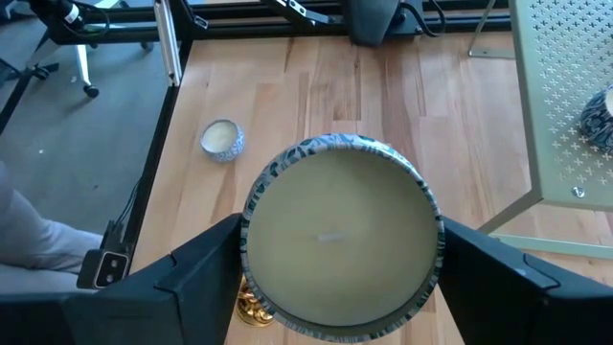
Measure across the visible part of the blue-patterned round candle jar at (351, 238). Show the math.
Physical span ~ 5.9 cm
Endpoints: (242, 229), (443, 246)
Span in pixels = sqrt((443 - 242)**2 + (246 - 229)**2) = 202 px
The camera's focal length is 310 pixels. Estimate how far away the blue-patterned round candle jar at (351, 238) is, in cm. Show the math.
Distance from the camera = focal length * physical span / span in pixels = 310 * 5.9 / 202 = 9.1 cm
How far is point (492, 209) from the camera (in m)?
0.415
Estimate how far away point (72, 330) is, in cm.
3.6
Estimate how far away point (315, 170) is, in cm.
8.8
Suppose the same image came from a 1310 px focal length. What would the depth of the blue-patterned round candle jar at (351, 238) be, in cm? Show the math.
Distance from the camera = focal length * physical span / span in pixels = 1310 * 5.9 / 202 = 38.3 cm
